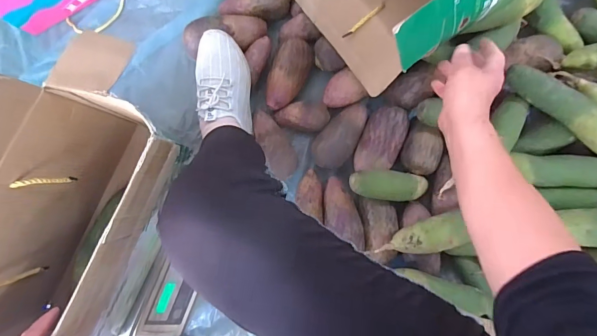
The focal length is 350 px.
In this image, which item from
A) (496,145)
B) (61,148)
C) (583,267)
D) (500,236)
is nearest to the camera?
(583,267)

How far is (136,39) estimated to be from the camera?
0.72m

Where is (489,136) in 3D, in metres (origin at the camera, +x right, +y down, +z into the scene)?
(0.199, -0.034, 0.385)

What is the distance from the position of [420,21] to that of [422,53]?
0.05 metres

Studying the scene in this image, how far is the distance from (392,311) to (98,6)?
0.80 meters

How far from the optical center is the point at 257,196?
0.30 m

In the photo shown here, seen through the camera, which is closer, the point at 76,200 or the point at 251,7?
the point at 76,200

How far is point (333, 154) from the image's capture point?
0.67m

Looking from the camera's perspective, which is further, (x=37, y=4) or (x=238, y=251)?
(x=37, y=4)

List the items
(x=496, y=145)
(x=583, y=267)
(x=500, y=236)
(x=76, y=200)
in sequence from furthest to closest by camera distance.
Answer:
(x=76, y=200), (x=496, y=145), (x=500, y=236), (x=583, y=267)

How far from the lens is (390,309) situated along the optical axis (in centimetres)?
37.0

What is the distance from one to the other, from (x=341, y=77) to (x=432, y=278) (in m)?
0.40

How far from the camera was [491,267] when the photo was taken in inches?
13.63

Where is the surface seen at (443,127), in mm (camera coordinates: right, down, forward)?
(172, -50, 433)

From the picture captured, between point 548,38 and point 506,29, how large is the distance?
0.13 meters

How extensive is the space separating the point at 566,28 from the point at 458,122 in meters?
0.52

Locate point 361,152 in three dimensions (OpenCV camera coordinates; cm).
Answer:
(11.8, -3.2, 67.9)

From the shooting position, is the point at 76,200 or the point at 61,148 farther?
the point at 76,200

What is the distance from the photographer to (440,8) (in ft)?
1.44

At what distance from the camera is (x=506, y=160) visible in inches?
14.61

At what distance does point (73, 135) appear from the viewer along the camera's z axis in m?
0.43

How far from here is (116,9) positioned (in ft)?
2.36

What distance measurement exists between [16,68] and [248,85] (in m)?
0.51
